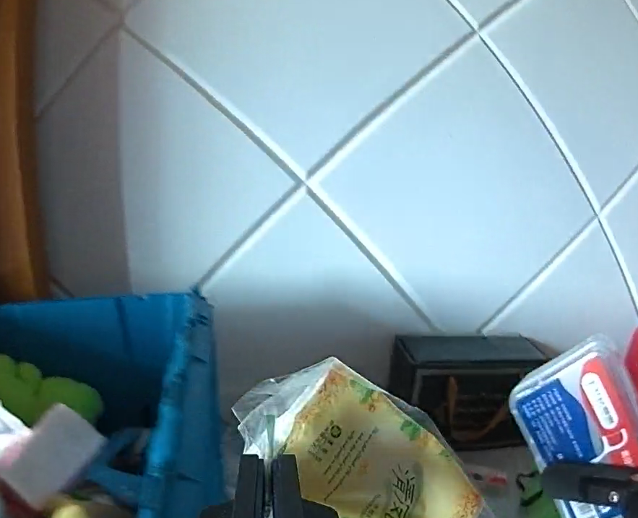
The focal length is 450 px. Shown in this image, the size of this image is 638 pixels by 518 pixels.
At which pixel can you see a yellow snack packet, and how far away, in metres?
(372,480), 0.123 metres

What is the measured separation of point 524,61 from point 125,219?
75.7cm

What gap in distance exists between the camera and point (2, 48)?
0.492 metres

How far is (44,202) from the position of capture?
0.657 meters

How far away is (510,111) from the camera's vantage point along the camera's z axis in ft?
2.377

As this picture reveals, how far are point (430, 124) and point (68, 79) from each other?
60.0 centimetres

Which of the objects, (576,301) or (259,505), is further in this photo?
(576,301)

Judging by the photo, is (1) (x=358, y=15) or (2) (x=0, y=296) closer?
(2) (x=0, y=296)

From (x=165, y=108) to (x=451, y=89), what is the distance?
46.8 centimetres

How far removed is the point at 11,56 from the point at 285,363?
69.7cm

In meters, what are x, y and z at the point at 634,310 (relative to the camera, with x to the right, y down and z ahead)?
(0.744, 0.073, 0.852)

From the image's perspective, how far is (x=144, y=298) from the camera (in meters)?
0.572

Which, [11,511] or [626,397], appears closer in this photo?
[626,397]

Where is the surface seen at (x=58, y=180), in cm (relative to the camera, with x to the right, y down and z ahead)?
(-42.9, -15.2, 65.4)

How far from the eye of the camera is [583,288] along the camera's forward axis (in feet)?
2.691

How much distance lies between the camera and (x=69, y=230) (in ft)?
2.217

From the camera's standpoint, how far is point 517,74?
2.328ft

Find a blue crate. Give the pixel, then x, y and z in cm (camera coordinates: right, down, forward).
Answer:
(177,407), at (-10.3, 10.7, 30.0)

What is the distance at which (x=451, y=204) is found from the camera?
750mm
